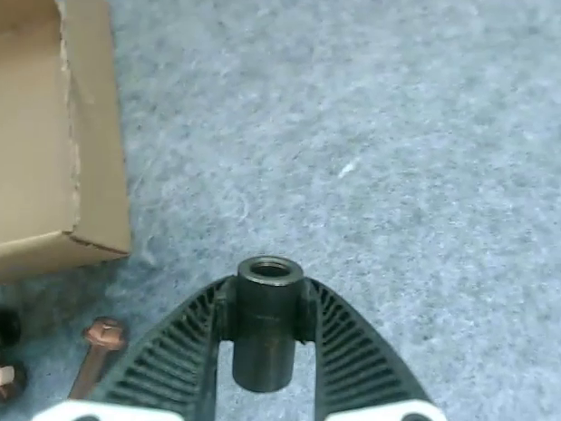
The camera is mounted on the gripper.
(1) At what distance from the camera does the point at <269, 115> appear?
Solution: It's 21.7 cm away.
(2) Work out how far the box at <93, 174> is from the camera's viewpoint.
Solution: 18.5 cm or so.
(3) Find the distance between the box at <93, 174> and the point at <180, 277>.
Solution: Estimated: 6.2 cm.
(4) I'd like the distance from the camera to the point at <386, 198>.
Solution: I'd estimate 20.0 cm.
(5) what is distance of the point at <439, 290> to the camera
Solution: Looks like 18.8 cm.
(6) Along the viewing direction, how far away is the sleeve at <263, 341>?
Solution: Around 11.6 cm.
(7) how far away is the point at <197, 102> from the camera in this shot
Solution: It's about 22.4 cm away.
